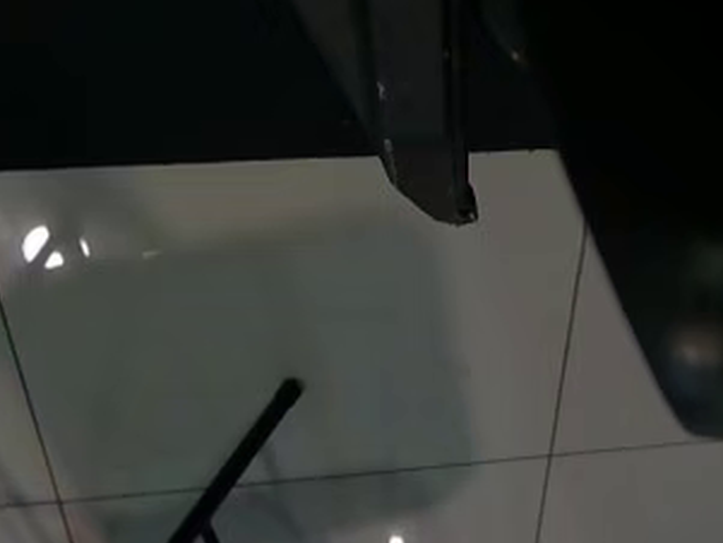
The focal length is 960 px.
- How long would a straight line from the surface at (301, 243) to the surface at (349, 539) be, in inches?
= 16.4
- Please report the distance between the lens and the surface at (44, 325). Give it in inches.
= 35.8
- Estimate depth: the surface at (306, 464). Give it in inches.
= 40.9
- Give me the depth of the surface at (8, 421). Give it in inches.
= 37.9
- Could you estimate how far the surface at (301, 243) is from the camera, in inches?
= 34.9
- So how far away from us is the surface at (457, 162) in this picture, in inches?
= 3.6
